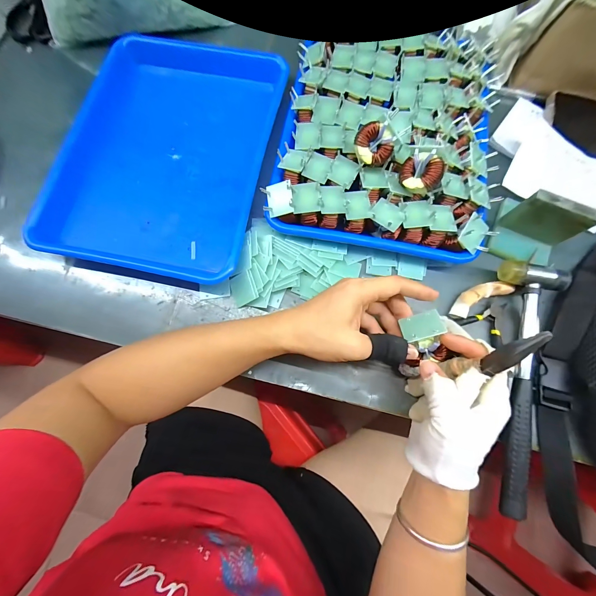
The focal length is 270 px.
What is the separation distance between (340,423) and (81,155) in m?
1.01

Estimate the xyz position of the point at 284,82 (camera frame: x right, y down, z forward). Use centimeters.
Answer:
(-1.8, -28.6, 35.6)

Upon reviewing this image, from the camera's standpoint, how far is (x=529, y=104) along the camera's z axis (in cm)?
37.7

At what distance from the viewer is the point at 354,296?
22.6 cm

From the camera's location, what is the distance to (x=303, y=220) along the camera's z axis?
30.0 cm

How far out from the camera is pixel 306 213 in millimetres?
295

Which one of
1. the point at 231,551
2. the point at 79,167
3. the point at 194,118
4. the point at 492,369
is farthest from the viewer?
the point at 194,118

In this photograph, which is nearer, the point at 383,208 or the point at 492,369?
the point at 492,369

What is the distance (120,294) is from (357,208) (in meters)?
0.28

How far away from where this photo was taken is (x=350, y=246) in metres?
0.32

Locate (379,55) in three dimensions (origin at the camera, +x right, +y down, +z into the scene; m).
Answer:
(0.104, -0.307, 0.340)

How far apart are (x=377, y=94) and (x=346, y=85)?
4.0 centimetres

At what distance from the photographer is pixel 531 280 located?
0.914 feet

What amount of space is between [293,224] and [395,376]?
0.20 metres

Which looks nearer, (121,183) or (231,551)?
(231,551)

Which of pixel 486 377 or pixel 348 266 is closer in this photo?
pixel 486 377

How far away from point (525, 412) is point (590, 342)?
9.9 cm

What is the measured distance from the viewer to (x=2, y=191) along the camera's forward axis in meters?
0.35

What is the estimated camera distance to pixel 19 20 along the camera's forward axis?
0.41 m

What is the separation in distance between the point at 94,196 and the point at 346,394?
1.265 feet

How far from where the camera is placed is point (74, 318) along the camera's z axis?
300mm

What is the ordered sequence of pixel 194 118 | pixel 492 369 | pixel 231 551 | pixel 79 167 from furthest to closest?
pixel 194 118, pixel 79 167, pixel 231 551, pixel 492 369

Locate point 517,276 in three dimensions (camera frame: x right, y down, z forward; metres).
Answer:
(0.229, -0.022, 0.281)
